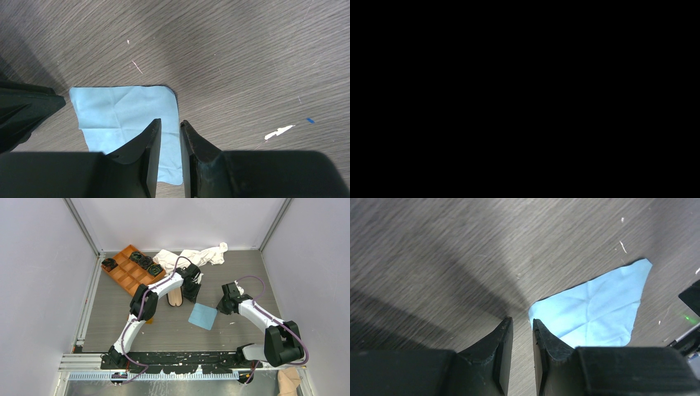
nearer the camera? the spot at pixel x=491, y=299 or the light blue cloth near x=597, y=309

The spot at pixel x=491, y=299

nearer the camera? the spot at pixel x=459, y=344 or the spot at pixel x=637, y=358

The spot at pixel x=637, y=358

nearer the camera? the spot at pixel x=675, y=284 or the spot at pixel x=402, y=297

The spot at pixel x=402, y=297

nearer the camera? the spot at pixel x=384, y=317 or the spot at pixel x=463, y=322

The spot at pixel x=384, y=317

